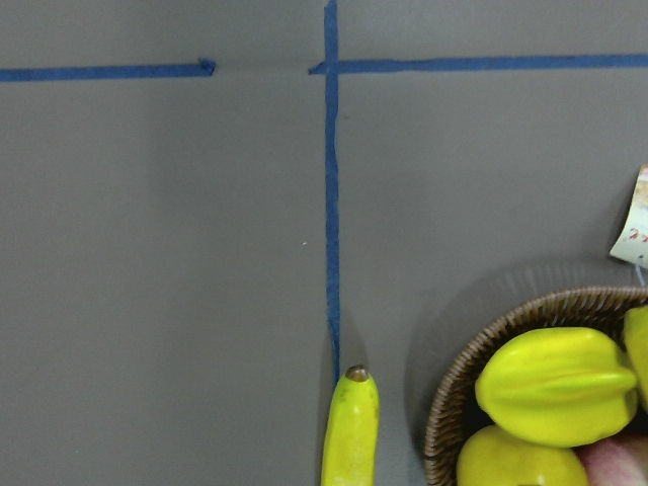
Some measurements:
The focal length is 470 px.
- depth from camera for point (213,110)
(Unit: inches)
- 14in.
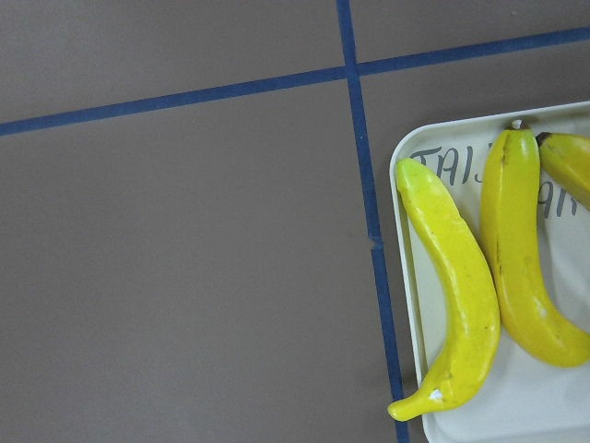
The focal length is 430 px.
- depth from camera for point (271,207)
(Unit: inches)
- 14in.
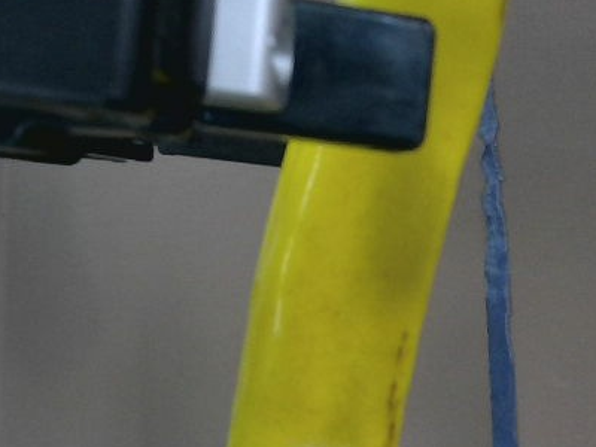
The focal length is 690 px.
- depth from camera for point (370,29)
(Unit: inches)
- 4in.
